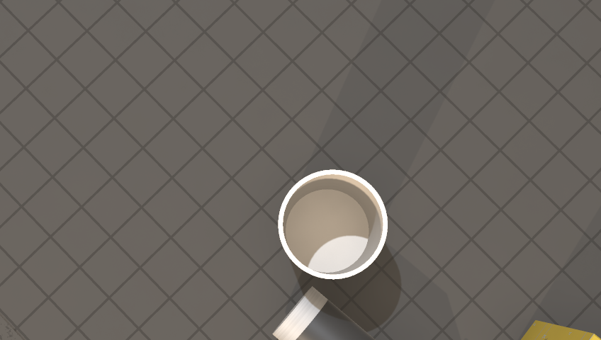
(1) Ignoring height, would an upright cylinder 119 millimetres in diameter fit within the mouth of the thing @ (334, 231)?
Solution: No.
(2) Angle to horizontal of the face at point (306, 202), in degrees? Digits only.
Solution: 0
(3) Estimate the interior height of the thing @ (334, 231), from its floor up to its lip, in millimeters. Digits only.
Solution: 114
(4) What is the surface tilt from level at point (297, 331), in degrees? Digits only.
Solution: 23
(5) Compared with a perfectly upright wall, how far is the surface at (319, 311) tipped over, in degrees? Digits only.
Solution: 56
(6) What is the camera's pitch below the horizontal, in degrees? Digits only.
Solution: 84
